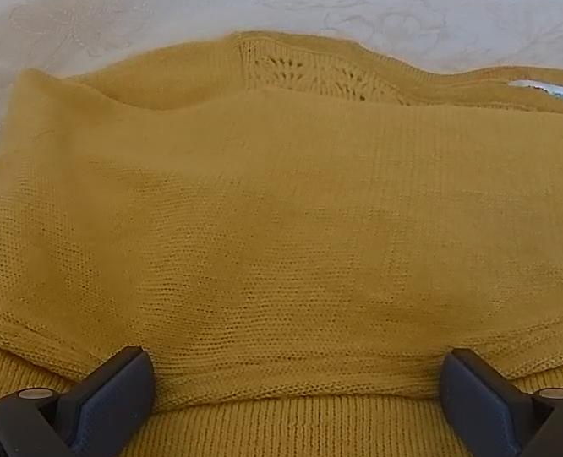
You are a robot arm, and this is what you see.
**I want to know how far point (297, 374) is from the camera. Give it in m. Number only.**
0.136

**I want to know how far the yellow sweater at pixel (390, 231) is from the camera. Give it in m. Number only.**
0.168

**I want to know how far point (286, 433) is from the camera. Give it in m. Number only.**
0.126

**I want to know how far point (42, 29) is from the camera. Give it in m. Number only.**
0.297

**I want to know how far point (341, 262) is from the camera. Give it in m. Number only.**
0.159

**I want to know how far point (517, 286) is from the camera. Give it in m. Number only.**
0.150

